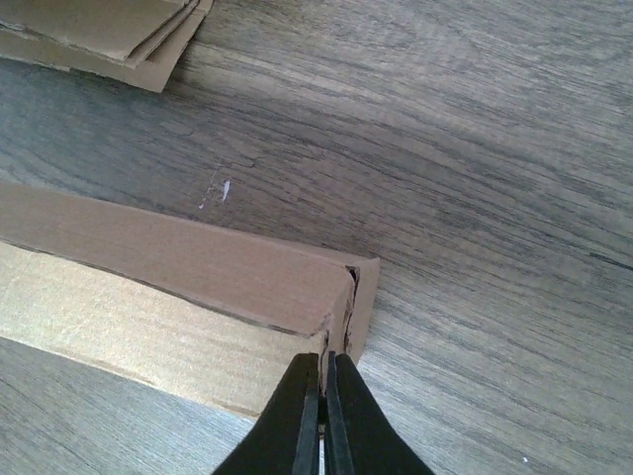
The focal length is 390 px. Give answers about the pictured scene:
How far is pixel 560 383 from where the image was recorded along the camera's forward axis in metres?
0.179

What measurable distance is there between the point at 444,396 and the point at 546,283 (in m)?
0.074

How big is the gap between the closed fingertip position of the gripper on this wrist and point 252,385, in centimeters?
3.5

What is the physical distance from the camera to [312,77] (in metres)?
0.217

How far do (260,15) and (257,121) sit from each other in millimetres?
65

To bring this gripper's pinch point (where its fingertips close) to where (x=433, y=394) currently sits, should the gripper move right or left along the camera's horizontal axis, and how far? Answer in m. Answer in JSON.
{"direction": "right", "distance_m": 0.057}

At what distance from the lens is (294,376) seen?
0.078 m

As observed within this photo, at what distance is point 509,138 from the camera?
0.193 metres

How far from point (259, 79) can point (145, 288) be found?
14.5 centimetres

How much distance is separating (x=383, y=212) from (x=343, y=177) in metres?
0.028

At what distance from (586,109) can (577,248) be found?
0.069 meters

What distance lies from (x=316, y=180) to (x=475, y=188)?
82 mm

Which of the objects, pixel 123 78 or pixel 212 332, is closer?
pixel 212 332

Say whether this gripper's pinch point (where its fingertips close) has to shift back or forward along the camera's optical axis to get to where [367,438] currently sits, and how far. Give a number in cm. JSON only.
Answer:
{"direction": "back", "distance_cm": 3.9}

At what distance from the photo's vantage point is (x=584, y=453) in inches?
6.88

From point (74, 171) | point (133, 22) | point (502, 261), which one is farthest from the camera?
point (74, 171)

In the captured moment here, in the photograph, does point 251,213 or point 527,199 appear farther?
point 251,213

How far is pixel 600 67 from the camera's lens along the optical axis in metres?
0.187

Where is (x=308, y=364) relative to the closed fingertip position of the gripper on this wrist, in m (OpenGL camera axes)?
(-0.003, 0.006, 0.010)

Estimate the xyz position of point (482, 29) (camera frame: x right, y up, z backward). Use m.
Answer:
(0.088, 0.109, -0.200)

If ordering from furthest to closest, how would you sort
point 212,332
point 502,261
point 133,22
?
1. point 133,22
2. point 502,261
3. point 212,332

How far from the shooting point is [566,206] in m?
0.185

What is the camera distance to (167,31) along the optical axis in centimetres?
21.8

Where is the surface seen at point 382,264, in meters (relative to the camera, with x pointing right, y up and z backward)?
(0.035, -0.014, -0.200)

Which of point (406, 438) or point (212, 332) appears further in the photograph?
point (406, 438)

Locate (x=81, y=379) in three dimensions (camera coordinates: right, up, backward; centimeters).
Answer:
(-14.1, -8.6, -23.0)

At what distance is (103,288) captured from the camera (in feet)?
0.444
